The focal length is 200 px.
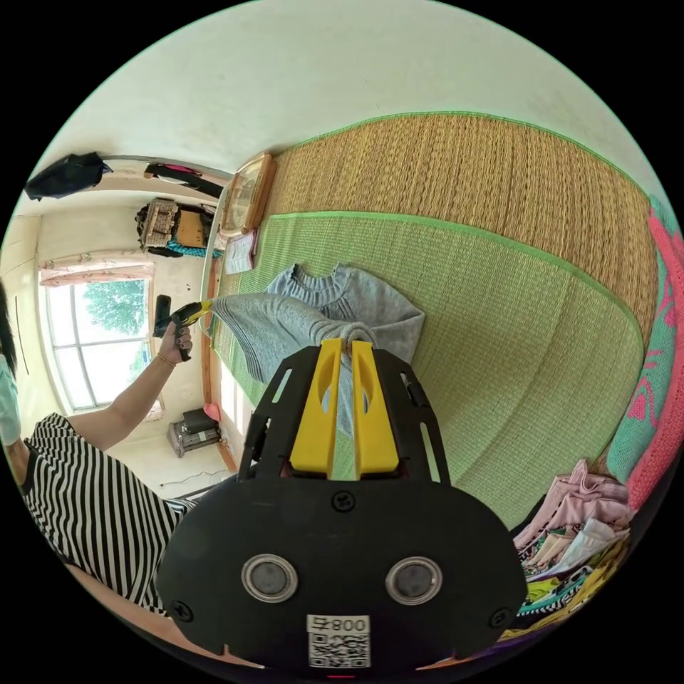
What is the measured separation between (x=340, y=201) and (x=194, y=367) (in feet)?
12.696

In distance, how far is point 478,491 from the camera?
0.284 m

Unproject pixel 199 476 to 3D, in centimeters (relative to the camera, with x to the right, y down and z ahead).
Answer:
(-270.3, 237.1, 265.4)

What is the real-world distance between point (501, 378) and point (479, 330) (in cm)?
8.7

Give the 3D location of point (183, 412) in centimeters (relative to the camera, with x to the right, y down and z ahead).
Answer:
(-322.9, 128.6, 310.5)

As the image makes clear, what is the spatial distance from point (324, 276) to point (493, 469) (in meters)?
0.562

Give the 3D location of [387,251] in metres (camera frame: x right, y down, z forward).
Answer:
(0.085, -0.192, 0.373)

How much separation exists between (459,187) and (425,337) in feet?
0.962

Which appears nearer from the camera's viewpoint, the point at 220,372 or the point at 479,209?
the point at 479,209

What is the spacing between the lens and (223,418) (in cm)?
309.7

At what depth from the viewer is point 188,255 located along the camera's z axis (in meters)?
2.218

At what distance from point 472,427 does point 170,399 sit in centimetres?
442.0

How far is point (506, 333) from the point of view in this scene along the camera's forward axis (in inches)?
10.18

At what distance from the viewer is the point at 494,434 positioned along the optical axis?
10.75 inches

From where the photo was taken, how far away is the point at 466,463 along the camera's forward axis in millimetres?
303

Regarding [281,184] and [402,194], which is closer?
[402,194]

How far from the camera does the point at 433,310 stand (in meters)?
0.336

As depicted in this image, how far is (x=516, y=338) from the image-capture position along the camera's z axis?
0.812ft

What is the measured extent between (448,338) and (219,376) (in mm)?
3514

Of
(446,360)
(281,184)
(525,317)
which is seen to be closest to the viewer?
(525,317)

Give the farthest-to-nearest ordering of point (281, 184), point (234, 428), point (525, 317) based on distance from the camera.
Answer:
point (234, 428), point (281, 184), point (525, 317)

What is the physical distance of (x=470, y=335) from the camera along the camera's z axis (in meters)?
0.299

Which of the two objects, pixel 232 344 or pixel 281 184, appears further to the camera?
pixel 232 344
